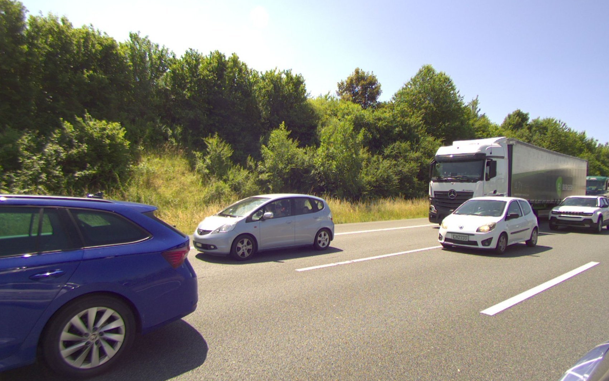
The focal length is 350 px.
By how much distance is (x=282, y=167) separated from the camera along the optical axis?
22.3 meters

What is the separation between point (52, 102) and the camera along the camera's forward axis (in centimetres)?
1888

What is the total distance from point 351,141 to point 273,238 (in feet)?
73.6

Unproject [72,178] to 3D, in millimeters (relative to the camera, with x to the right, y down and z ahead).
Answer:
(-10164, -510, 15243)

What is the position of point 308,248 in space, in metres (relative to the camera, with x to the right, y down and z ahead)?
(0.12, 1.53, 9.78)

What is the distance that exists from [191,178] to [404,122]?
69.6 feet

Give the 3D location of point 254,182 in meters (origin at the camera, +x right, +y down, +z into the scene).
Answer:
(-2.84, -0.44, 19.97)

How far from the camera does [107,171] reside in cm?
1802

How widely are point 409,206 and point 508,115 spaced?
50111 millimetres

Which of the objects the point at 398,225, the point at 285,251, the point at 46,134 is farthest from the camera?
the point at 46,134

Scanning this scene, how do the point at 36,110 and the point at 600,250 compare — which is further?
the point at 36,110

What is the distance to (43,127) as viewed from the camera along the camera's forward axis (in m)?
18.4

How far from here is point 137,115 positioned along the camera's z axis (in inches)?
914

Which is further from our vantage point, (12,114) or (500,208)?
(12,114)

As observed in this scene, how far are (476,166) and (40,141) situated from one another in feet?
65.4

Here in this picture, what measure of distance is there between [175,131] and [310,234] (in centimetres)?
1629

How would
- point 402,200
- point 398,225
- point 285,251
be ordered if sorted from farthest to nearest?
point 402,200, point 398,225, point 285,251

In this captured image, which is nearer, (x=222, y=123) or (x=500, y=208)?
(x=500, y=208)

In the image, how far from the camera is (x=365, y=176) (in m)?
25.2

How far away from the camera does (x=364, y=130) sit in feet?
98.5

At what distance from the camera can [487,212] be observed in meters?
11.3

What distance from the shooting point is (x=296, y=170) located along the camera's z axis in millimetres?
24892

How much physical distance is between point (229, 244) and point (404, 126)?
2856cm
